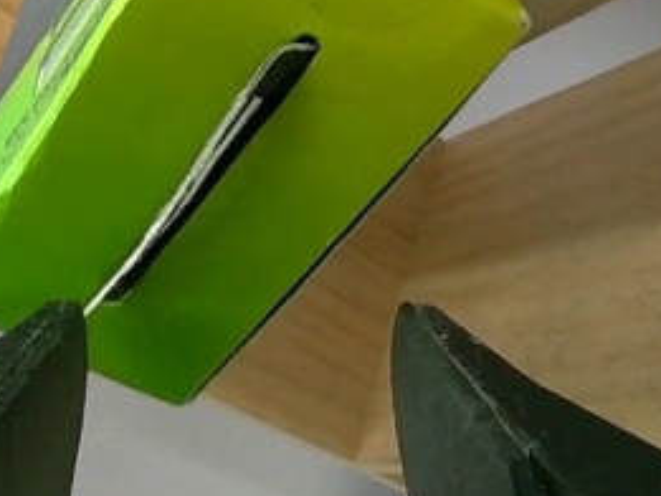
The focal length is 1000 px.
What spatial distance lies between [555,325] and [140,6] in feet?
1.10

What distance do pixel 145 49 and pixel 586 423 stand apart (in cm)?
8.3

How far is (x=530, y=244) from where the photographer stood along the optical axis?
0.48 meters

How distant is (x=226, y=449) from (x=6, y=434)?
72.2cm

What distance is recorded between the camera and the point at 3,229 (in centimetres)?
16.0

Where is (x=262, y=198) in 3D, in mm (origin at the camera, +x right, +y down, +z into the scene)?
(-11, -8, 163)

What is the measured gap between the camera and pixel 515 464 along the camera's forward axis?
3.37 inches

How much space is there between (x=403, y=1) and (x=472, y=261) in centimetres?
38.1

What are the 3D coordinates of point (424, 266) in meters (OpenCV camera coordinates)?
(0.050, 0.010, 0.551)

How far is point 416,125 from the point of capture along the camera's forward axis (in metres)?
0.16

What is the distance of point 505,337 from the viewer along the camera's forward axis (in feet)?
1.54

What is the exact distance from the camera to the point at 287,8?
14.3 centimetres

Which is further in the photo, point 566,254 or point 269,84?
point 566,254

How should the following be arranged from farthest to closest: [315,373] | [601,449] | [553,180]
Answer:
[315,373]
[553,180]
[601,449]

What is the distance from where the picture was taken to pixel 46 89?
16.2cm

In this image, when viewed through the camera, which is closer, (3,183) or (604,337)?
(3,183)

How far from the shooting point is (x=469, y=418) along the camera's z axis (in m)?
0.10

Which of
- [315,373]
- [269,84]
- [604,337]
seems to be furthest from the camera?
[315,373]

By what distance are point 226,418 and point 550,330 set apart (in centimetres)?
41.6

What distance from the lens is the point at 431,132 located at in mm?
159

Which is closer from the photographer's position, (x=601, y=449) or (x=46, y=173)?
(x=601, y=449)

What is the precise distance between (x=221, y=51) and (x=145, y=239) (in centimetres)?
3.5

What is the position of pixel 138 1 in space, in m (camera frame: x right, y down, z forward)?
(-0.028, -0.035, 0.139)
